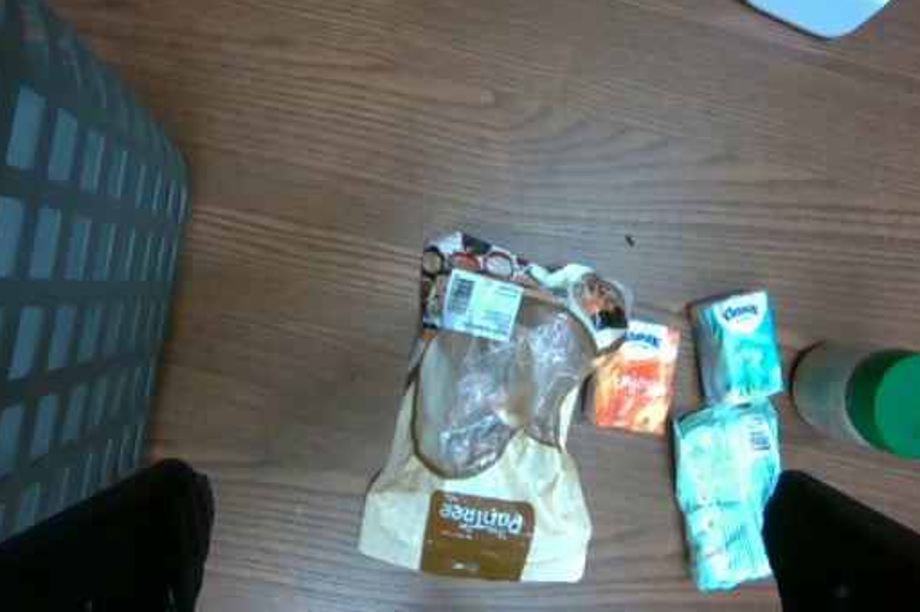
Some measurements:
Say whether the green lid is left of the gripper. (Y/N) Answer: N.
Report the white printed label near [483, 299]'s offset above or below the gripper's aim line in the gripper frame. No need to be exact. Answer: Down: 10 cm.
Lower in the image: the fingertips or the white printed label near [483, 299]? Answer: The fingertips.
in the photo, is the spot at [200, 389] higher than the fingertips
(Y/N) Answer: Y.
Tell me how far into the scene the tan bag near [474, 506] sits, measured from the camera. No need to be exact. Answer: Approximately 38 cm.
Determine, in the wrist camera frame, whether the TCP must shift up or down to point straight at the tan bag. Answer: Down.
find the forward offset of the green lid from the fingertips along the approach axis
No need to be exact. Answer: Approximately 22 cm.
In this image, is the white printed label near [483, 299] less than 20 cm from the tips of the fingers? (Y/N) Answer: N.
